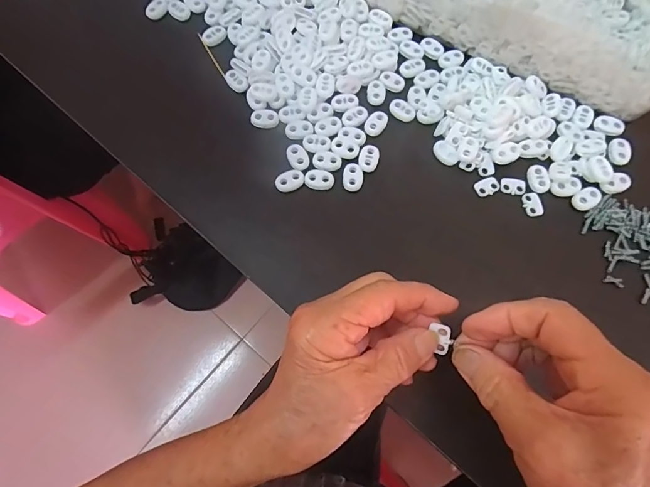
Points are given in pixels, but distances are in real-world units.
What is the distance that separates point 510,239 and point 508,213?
0.066ft

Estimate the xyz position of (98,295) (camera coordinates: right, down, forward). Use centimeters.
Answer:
(-61.8, 14.1, 107.9)

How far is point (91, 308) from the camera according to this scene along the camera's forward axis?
1.102 meters

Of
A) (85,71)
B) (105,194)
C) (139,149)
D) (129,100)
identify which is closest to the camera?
(85,71)

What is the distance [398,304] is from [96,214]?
885 mm

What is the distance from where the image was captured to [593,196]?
30.0cm

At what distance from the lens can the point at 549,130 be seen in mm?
314

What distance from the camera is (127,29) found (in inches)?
22.77

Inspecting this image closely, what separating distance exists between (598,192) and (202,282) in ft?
3.071

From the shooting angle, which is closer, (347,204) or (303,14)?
(347,204)

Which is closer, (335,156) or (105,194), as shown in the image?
(335,156)

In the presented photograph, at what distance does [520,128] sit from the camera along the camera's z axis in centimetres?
31.4

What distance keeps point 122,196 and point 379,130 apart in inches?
32.22

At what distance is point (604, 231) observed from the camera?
0.969 feet

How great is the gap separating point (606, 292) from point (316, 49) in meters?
0.292

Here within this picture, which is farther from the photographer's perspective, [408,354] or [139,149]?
[139,149]

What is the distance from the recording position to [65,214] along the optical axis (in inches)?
32.08

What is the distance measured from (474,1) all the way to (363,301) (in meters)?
0.280

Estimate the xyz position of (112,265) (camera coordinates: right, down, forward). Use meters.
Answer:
(-0.558, 0.057, 1.042)

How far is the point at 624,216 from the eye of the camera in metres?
0.297

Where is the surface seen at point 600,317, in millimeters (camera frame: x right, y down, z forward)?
(197, 53, 283)

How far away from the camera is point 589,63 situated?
0.970 ft

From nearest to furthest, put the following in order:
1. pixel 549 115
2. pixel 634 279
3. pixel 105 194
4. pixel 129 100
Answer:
1. pixel 634 279
2. pixel 549 115
3. pixel 129 100
4. pixel 105 194
